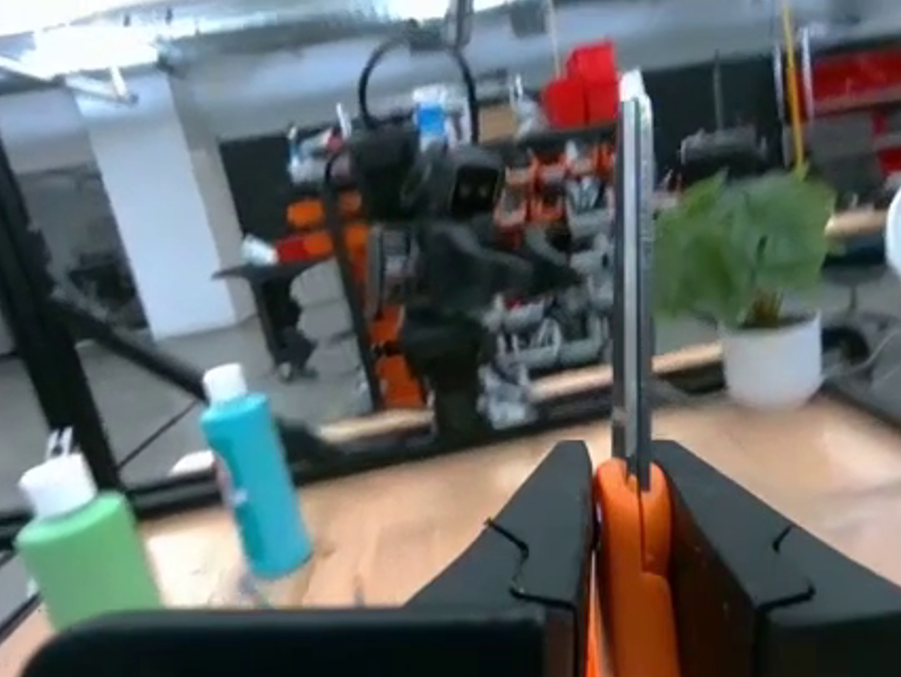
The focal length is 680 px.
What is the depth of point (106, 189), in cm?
470.0
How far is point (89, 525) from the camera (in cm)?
34.4
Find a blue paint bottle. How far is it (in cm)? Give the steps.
Pixel: (237, 417)
Edges: (220, 366), (284, 574)
Size in pixels = √((284 − 220)² + (574 − 366)²) = 218 px
Physical size ≈ 16.9 cm
Depth = focal length × physical size / size in pixels = 680 × 16.9 / 218 = 52.7 cm
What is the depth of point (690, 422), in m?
0.680
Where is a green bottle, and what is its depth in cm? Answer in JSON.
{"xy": [83, 555], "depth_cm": 34.2}
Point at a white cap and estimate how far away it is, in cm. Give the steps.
Pixel: (60, 487)
Edges: (46, 461), (70, 511)
Size in pixels = √((70 − 46)² + (511 − 461)²) = 55 px
Physical size ≈ 2.9 cm
Depth = focal length × physical size / size in pixels = 680 × 2.9 / 55 = 35.9 cm
